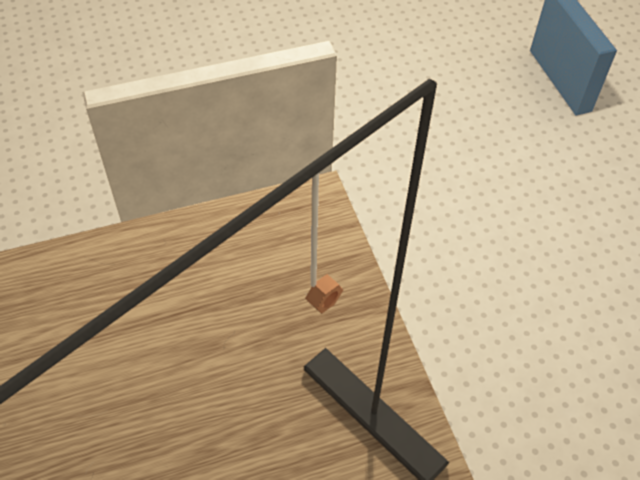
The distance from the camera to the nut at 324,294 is 455 mm.
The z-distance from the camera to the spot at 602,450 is 1621 mm.
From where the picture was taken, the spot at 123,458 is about 728 mm away.
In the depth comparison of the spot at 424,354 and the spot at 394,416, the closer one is the spot at 394,416.
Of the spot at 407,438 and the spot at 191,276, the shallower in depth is the spot at 407,438.
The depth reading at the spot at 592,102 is 2140 mm.
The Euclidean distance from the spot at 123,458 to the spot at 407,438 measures 259 mm.
